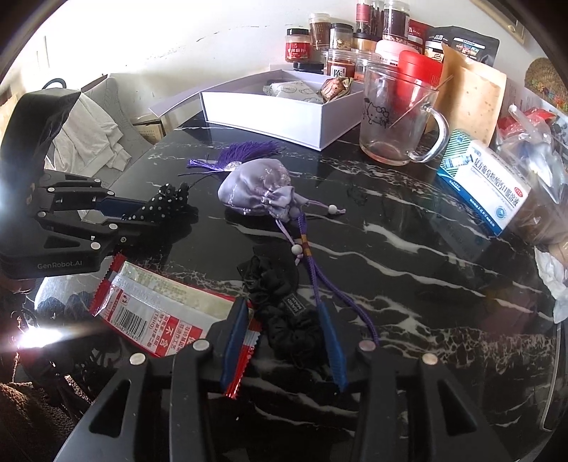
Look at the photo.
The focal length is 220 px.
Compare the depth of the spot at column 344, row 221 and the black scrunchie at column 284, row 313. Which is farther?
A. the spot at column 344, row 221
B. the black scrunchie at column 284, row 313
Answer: A
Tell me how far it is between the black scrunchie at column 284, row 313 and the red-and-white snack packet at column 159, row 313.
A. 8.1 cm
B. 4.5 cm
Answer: A
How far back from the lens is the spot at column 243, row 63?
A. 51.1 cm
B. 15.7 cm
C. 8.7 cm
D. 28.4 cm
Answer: A
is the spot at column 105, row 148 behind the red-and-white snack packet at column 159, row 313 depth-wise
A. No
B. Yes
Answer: B
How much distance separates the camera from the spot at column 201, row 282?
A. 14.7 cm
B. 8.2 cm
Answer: A
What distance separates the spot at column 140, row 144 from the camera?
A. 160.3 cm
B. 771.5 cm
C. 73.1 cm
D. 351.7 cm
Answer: C
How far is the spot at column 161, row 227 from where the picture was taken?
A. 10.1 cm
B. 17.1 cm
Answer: B
